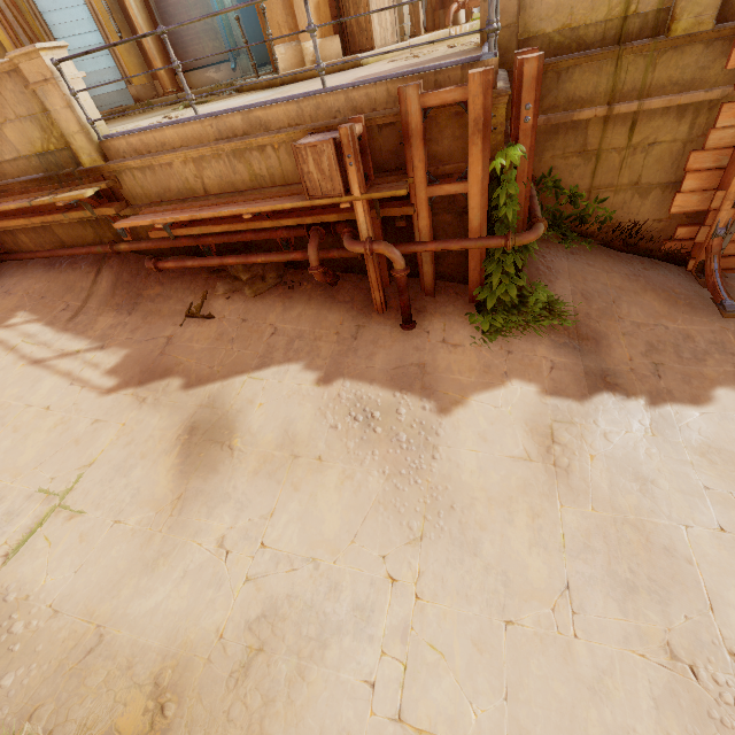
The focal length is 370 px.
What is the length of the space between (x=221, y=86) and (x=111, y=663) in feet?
38.9

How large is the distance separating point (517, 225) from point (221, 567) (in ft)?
18.5

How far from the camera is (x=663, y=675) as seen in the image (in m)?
2.96

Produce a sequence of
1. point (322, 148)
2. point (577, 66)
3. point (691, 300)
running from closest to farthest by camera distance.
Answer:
point (322, 148) → point (577, 66) → point (691, 300)

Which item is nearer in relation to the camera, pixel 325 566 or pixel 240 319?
pixel 325 566

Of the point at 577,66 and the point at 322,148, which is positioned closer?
the point at 322,148

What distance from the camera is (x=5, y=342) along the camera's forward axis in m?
6.22

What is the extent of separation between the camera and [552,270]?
20.2ft

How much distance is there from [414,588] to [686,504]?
2947mm

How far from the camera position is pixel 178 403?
17.3ft

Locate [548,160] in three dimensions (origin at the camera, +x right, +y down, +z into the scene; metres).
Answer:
(3.02, -3.47, 6.14)

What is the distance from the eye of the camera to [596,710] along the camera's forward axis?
2.86 meters

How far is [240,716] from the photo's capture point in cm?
291

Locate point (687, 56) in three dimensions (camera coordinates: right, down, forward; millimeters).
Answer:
(4328, -4203, 4973)

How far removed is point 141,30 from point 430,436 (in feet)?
45.2

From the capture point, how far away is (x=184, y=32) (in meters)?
10.7

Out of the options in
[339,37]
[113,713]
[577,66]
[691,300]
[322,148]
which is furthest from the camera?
[339,37]

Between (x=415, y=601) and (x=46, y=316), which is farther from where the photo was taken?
(x=46, y=316)

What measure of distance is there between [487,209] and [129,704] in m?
6.46

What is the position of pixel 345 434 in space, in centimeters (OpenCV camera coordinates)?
(-29, 86, 470)

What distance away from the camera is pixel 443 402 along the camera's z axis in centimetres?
487

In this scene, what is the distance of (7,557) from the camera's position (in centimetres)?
387

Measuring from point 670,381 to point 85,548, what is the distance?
7.31 metres
